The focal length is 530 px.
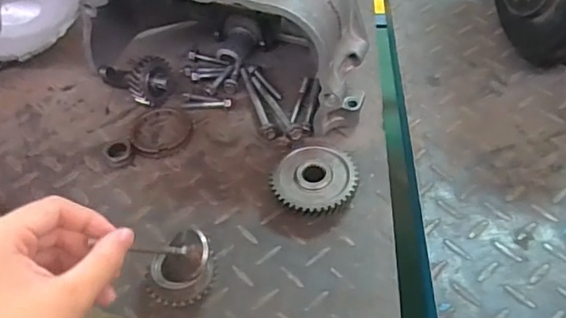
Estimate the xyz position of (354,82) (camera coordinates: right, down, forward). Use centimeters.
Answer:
(7.6, -8.1, 56.1)

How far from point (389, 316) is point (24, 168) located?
36.6 centimetres

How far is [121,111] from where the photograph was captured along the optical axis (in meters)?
0.552

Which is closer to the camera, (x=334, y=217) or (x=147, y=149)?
(x=334, y=217)

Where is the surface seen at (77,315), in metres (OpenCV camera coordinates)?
(-0.113, 0.086, 0.290)

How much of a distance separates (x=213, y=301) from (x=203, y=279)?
0.021 meters

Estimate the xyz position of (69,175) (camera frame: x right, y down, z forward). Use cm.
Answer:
(-20.2, 1.5, 50.0)

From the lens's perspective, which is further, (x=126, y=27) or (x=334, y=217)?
(x=126, y=27)

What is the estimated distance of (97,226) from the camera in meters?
0.328

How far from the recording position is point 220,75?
1.839 ft

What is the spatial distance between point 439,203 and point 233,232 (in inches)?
6.97

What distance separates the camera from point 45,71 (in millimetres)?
601

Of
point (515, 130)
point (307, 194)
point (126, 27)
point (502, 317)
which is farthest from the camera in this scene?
point (126, 27)

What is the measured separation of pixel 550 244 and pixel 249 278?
24.3 cm

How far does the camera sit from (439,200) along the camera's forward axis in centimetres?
45.5

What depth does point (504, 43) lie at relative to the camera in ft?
1.935

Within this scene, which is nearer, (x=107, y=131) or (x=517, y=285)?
(x=517, y=285)

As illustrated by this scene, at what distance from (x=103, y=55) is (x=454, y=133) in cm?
37.3

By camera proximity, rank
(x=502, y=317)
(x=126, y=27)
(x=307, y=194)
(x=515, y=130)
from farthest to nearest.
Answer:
(x=126, y=27) > (x=515, y=130) > (x=307, y=194) > (x=502, y=317)

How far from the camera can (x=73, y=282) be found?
293mm

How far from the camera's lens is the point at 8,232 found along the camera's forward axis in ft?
0.935

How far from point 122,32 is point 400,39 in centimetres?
30.8

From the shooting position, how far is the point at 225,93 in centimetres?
54.7
